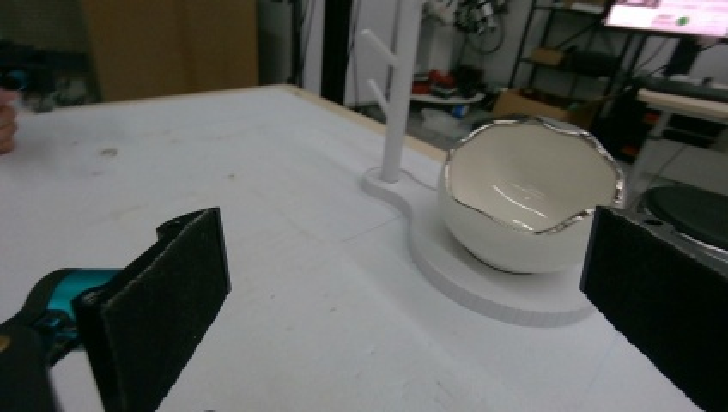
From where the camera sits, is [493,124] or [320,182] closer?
[493,124]

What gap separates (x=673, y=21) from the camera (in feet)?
3.991

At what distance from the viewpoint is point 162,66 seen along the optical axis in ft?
5.691

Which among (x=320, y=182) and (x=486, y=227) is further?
(x=320, y=182)

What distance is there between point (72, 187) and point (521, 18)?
3158mm

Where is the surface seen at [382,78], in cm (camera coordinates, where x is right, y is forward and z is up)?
(13.1, 261.8, 89.4)

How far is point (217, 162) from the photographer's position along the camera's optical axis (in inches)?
17.38

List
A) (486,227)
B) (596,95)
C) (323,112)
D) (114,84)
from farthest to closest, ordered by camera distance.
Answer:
(596,95) → (114,84) → (323,112) → (486,227)

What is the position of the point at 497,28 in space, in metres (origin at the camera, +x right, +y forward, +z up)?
(0.988, 2.745, 1.311)

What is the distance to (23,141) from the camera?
43.9 cm

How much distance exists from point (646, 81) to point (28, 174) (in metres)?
1.593

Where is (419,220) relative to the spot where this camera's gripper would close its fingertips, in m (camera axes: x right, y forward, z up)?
(0.044, 0.238, -0.008)

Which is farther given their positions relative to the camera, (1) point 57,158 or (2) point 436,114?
(2) point 436,114

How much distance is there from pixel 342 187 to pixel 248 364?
0.231 m

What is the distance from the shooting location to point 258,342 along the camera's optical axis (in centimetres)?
23.5

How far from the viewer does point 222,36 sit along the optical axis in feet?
5.986

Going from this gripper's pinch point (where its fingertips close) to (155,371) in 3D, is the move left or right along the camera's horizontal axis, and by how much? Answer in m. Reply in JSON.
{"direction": "left", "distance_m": 0.044}

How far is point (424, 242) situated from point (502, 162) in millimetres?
101

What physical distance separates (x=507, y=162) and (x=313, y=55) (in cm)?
183.4

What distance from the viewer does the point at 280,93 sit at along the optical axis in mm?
716

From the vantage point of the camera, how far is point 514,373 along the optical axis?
23.3 centimetres

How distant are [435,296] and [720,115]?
4.367ft

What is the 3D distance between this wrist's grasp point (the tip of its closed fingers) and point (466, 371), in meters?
0.163

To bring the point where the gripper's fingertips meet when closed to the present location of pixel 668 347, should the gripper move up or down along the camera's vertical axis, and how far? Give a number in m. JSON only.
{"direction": "down", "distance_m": 0.021}

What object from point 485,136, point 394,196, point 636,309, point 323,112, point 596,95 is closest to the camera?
point 636,309

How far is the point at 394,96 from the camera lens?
36.7 cm

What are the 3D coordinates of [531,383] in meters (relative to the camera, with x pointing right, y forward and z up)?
(0.103, 0.228, -0.110)
